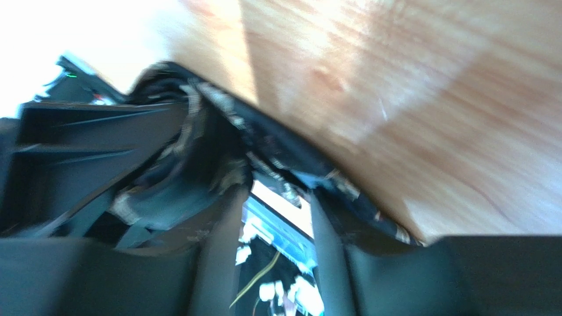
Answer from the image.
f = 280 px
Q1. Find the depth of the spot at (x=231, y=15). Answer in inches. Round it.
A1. 3 inches

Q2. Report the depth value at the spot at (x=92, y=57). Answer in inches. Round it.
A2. 12 inches

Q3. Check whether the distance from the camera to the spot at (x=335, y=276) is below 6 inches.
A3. Yep

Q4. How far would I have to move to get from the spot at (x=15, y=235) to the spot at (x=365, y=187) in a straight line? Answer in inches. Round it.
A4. 6 inches

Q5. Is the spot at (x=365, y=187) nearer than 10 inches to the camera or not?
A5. Yep

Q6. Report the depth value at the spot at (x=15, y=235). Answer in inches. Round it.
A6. 4 inches

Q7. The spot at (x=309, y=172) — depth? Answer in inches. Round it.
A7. 5 inches

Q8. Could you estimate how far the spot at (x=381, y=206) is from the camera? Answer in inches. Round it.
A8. 5 inches

